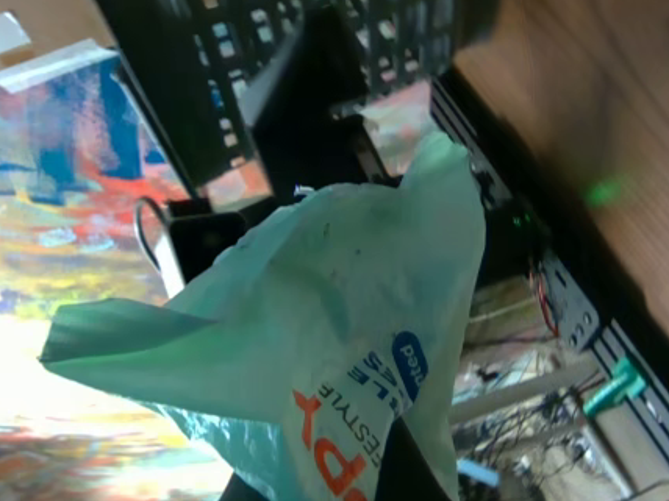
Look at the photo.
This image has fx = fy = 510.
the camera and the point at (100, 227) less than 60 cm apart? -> no
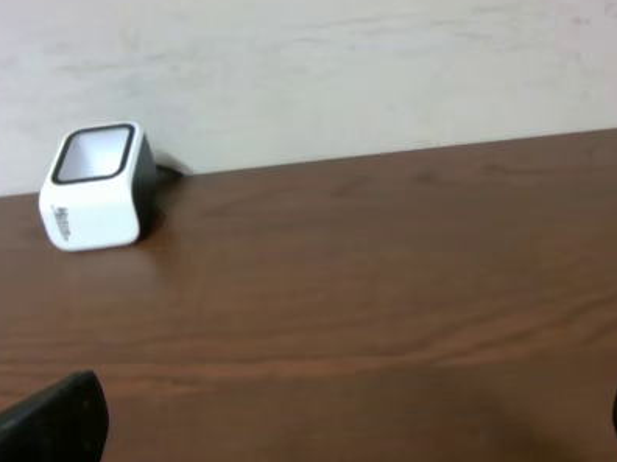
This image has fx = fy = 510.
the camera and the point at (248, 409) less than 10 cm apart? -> no
